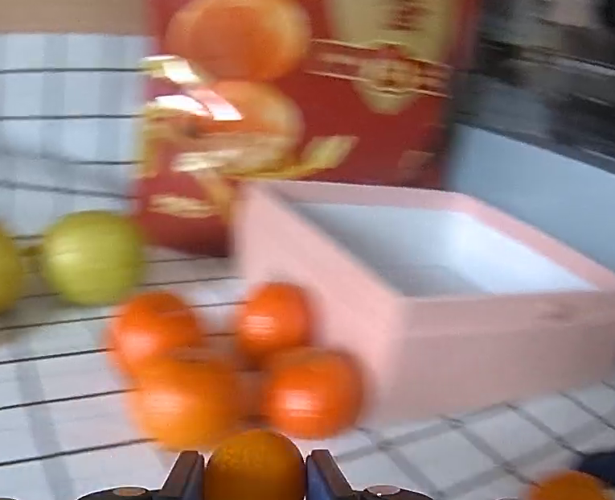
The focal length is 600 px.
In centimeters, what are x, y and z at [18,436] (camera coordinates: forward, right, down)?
(22.4, -12.1, 7.7)

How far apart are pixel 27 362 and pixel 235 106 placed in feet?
0.761

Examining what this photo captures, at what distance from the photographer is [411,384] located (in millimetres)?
275

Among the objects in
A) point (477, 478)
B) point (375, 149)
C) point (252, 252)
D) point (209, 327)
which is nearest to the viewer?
point (477, 478)

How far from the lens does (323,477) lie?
119 mm

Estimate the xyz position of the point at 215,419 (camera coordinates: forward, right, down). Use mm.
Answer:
(226, -35, 65)

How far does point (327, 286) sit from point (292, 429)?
0.266ft

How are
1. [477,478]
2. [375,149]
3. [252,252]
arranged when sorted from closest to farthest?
[477,478] → [252,252] → [375,149]

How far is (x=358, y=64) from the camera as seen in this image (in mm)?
436

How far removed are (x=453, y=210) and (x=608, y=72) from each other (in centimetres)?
18.2

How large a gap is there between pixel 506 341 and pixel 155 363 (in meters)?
0.173

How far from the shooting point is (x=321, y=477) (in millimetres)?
119

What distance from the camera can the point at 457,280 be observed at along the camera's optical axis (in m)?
0.488

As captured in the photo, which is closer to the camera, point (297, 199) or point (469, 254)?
point (297, 199)

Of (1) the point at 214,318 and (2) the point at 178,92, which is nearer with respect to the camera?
(1) the point at 214,318

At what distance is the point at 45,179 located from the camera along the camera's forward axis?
1.365 feet

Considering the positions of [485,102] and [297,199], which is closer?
[297,199]

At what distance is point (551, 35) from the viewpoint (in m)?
0.486

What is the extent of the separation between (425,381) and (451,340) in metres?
0.023

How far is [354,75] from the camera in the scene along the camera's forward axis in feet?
1.434

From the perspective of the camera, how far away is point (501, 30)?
532mm

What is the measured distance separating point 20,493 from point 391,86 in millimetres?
377

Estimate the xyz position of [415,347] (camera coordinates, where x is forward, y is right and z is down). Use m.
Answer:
(0.266, 0.049, 0.043)
